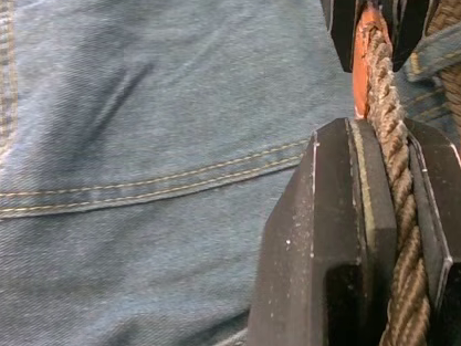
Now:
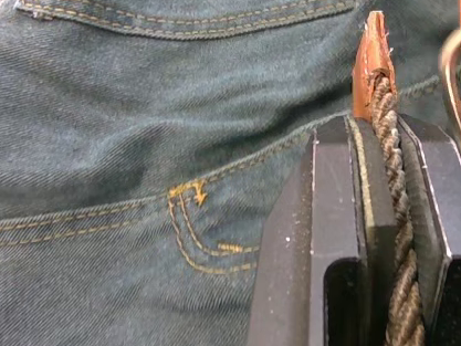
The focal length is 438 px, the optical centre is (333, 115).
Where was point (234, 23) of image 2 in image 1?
[198, 178]
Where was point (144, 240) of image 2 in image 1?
out of view
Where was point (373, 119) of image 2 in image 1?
on the gripper
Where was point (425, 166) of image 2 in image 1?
on the gripper
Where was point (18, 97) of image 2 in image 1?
out of view
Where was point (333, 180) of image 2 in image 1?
moved
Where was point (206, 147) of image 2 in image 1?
[190, 334]
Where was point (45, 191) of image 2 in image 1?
out of view
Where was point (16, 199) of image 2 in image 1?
out of view
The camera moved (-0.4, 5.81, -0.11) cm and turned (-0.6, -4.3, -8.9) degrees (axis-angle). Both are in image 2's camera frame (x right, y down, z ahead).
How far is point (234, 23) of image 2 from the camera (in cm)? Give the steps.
Same point in image 1: (198, 178)
Lens distortion: small
Without the rotation = (198, 178) rotated by (0.6, 4.3, 8.9) degrees = (226, 153)
Parallax in y = 153 - 23 = 130 px
Pixels from centre = 153 - 115 = 38 px
Depth = (focal length * move down - pixels from centre * move ahead) / parallax = (438 * 5.81 - 38 * (-0.11)) / 130 = (2544.78 - (-4.18)) / 130 = 2548.96 / 130 = 19.6 cm
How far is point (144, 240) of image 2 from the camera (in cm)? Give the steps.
Same point in image 1: out of view, so can't triangulate
Depth by eye ≈ 15.9 cm
